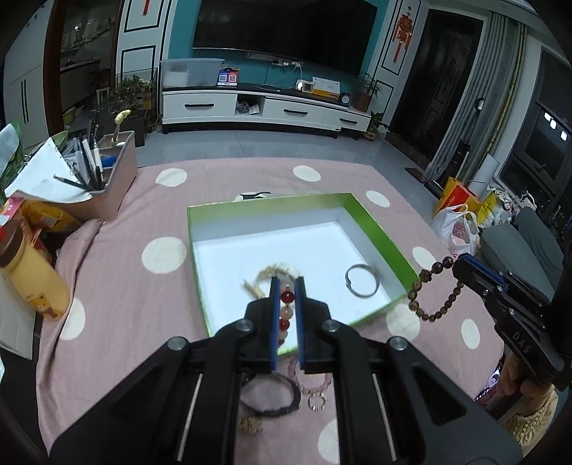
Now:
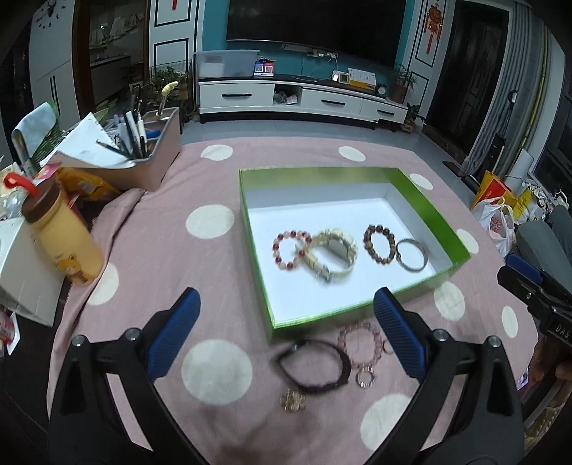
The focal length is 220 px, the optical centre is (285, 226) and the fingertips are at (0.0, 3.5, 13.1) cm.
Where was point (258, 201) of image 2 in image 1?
[208, 234]
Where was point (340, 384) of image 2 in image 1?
[292, 408]
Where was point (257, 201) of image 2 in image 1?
[206, 234]
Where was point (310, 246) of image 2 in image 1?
[258, 280]
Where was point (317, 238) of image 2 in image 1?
[265, 272]
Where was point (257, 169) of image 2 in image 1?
[204, 205]
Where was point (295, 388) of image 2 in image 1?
[252, 413]
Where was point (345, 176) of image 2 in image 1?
[295, 204]
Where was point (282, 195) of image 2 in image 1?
[230, 228]
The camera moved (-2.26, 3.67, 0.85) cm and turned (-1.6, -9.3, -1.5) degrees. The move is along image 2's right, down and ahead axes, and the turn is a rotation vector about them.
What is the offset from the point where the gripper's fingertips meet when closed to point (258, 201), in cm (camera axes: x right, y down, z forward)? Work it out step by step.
Same point in image 1: (208, 234)
Lens distortion: small
With the camera's turn undone = (208, 234) rotated by (1.6, 9.3, 1.5) degrees = (246, 226)
Parallax in y = 226 − 201 = 25 px
Pixels from centre = 226 − 226 = 0 px
Depth = (focal length × move down − pixels from centre × move ahead) / parallax = (220 × 3.67 − 0 × 0.85) / 25 = (807.4 − 0) / 25 = 807.4 / 25 = 32.3 cm
Right of the camera = (x − centre x) × depth / focal length = (258 − 285) × 32.3 / 220 = -4.0 cm
Down from the camera = (y − centre y) × depth / focal length = (201 − 226) × 32.3 / 220 = -3.7 cm
Offset = (right, down, depth) − fingertips = (-4.0, -3.7, 32.3) − (0.0, 3.5, 13.1) = (-4.0, -7.2, 19.2) cm
Would closing now pinch that exact spot? no
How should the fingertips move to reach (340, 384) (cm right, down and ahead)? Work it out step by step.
Same point in image 1: (292, 408)
Lens distortion: too large to triangulate
Depth by eye ≈ 16.4 cm
Right of the camera ≈ 5.2 cm
Down from the camera ≈ 14.9 cm
Offset = (right, down, depth) − fingertips = (5.2, 14.9, 16.4) − (0.0, 3.5, 13.1) = (5.2, 11.4, 3.3) cm
Would closing now pinch that exact spot? no
